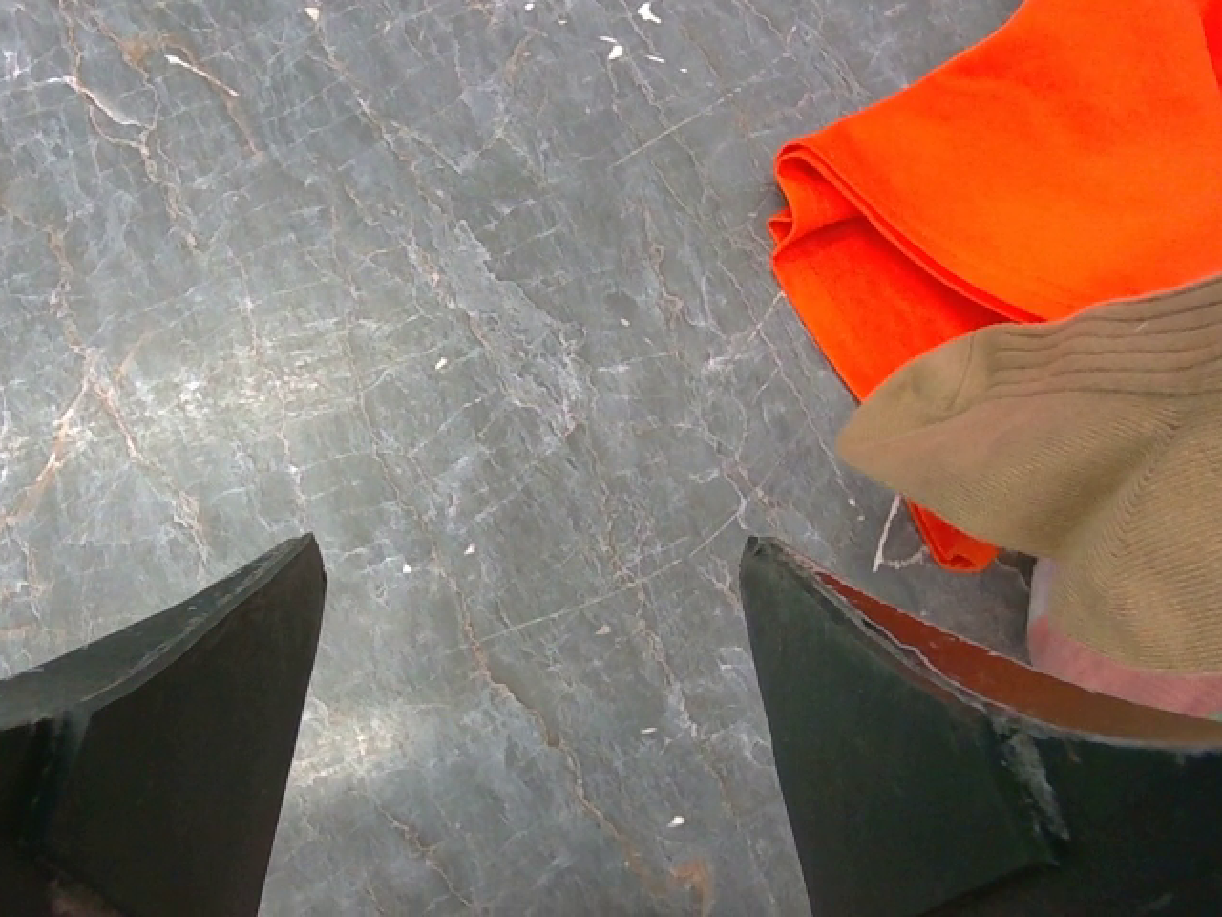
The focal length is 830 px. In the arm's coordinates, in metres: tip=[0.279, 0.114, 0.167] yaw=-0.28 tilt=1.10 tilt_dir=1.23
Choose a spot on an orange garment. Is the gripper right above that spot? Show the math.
Orange garment: at (1114, 153)
Where the gripper would land: (483, 594)
Offset right in the picture ~ 0.237 m
Offset up in the picture ~ 0.166 m
Picture right, in the arm's axes = (cos(yaw), sin(yaw)) = (cos(-0.28), sin(-0.28)) = (0.961, -0.276)
Picture up, in the arm's axes = (-sin(yaw), cos(yaw)) = (0.276, 0.961)
Move = offset right * picture right + offset up * picture up = 0.237 * (0.961, -0.276) + 0.166 * (0.276, 0.961) = (0.274, 0.094) m
Target = tip + move = (0.279, 0.114) + (0.274, 0.094) = (0.553, 0.208) m
Length of the move = sqrt(0.274**2 + 0.094**2) = 0.290 m
Lined up (within 0.02 m)? 0.290 >= 0.02, so no
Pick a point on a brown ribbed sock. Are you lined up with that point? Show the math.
Brown ribbed sock: at (1119, 438)
Where the gripper would land: (483, 594)
Offset right in the picture ~ 0.131 m
Offset up in the picture ~ 0.027 m
Picture right, in the arm's axes = (cos(yaw), sin(yaw)) = (cos(-0.28), sin(-0.28)) = (0.961, -0.276)
Picture up, in the arm's axes = (-sin(yaw), cos(yaw)) = (0.276, 0.961)
Move = offset right * picture right + offset up * picture up = 0.131 * (0.961, -0.276) + 0.027 * (0.276, 0.961) = (0.133, -0.010) m
Target = tip + move = (0.279, 0.114) + (0.133, -0.010) = (0.412, 0.104) m
Length of the move = sqrt(0.133**2 + (-0.010)**2) = 0.133 m
Lined up (within 0.02 m)? 0.133 >= 0.02, so no
